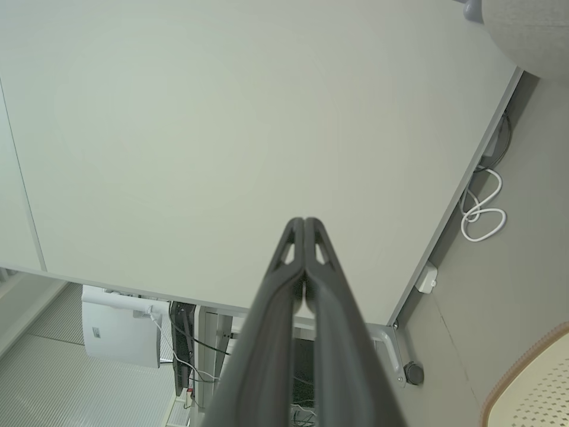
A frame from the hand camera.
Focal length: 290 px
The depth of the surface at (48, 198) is 84cm.
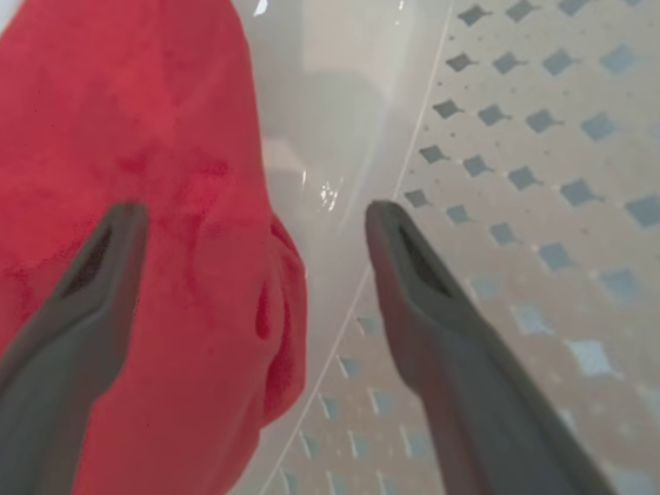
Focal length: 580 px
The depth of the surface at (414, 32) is 15cm.
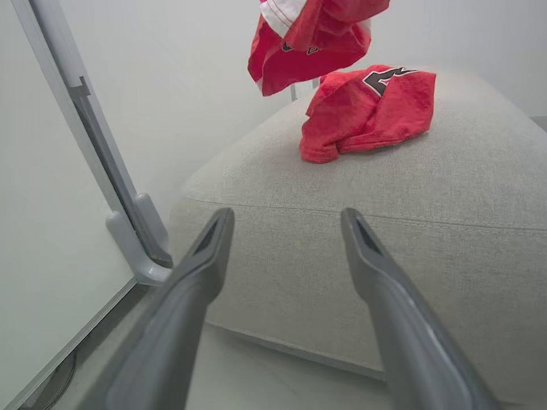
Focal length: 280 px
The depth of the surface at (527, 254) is 22cm.
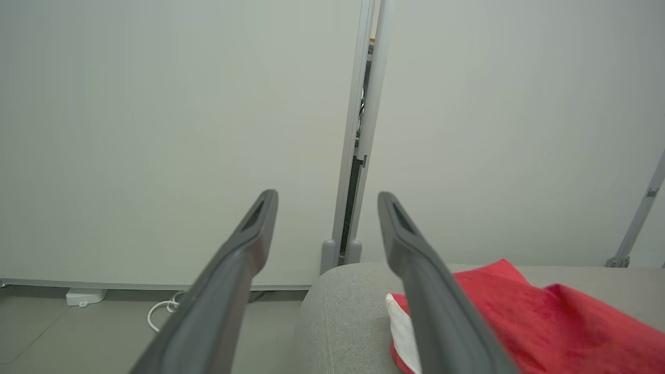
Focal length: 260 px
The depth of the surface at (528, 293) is 21cm.
